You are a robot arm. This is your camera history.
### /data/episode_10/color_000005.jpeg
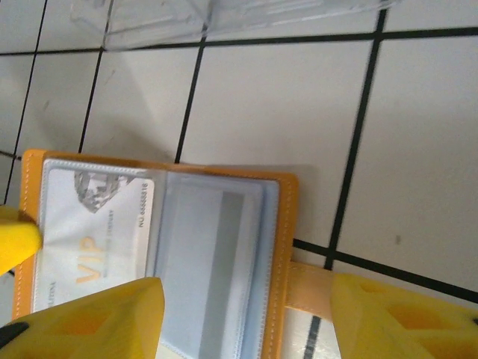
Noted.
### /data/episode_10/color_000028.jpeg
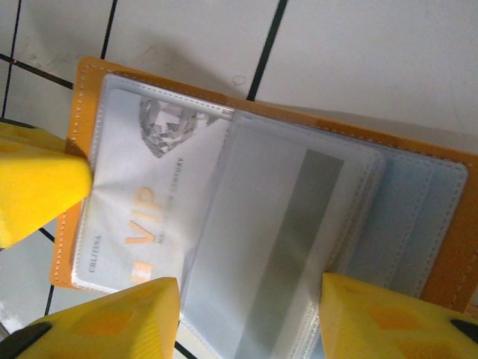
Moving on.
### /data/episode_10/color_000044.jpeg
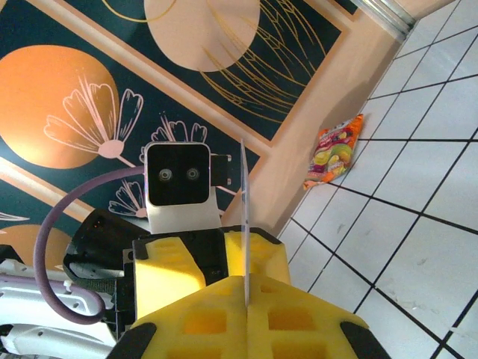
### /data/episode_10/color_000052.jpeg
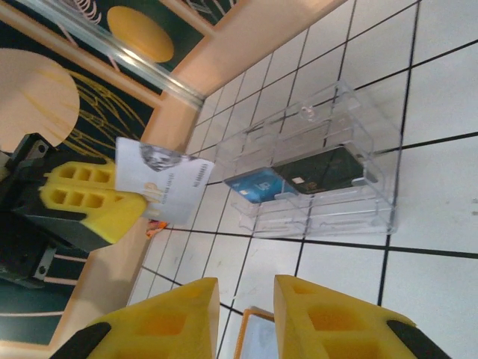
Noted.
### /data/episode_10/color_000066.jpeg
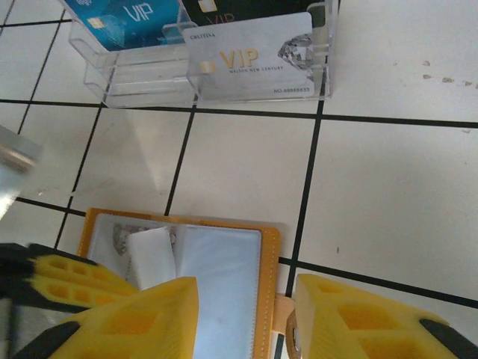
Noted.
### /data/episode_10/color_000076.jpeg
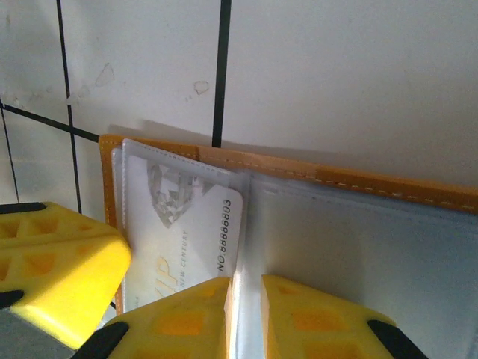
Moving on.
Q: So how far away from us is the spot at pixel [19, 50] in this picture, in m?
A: Approx. 0.170 m
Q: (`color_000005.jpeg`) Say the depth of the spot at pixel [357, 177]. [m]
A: Approx. 0.130 m
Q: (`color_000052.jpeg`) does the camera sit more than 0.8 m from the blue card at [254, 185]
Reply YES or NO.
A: NO
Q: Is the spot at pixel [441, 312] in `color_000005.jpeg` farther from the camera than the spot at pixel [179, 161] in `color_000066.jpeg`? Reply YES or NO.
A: NO
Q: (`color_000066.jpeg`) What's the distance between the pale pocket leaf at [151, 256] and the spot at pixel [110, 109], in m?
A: Approx. 0.146 m
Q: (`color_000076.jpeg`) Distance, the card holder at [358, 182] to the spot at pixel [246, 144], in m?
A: Approx. 0.035 m
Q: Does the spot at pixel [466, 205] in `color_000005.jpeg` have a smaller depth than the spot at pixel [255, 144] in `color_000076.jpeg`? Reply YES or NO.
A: NO
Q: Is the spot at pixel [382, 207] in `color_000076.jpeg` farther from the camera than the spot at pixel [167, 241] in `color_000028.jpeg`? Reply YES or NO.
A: NO
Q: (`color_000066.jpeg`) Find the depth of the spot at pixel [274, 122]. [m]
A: Approx. 0.213 m
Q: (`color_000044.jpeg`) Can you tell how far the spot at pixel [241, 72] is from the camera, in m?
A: Approx. 0.667 m
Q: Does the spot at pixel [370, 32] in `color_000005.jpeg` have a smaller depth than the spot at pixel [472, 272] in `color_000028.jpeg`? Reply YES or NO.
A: NO
